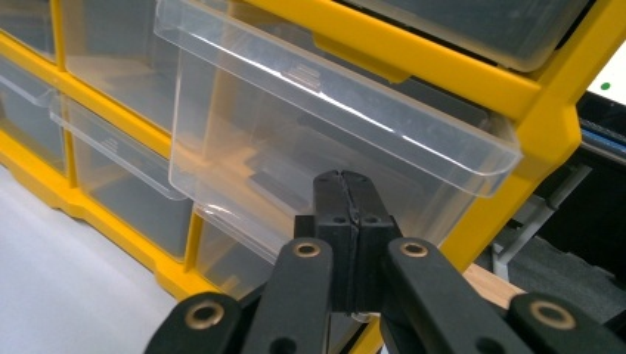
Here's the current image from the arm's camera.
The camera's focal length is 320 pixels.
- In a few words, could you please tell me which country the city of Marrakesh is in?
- Morocco
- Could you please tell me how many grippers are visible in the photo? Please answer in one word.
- One
- Tell me how far into the scene point [431, 146] sits, measured from the camera. Answer in centimeters. Answer in a sentence.
- Point [431, 146] sits 8.2cm from the camera.
- Seen from the camera, which is farther off, point [520, 263] or point [143, 179]? Answer in a sentence.
- When point [520, 263] and point [143, 179] are compared by camera distance, the farther is point [520, 263].
- Range to the drawer at pixel [296, 126] (centimeters)? Answer in a sentence.
- From the viewpoint of this photo, the drawer at pixel [296, 126] is 13.5cm away.
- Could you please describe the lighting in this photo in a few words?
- Fairly bright indoor lighting
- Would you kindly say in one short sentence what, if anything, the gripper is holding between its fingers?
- The gripper's fingers are closed together with no object visible between them.
- Estimate the distance from the camera to point [33, 337]. Answer in centimeters. Answer in a sentence.
- The range from the camera to point [33, 337] is 18.6cm.
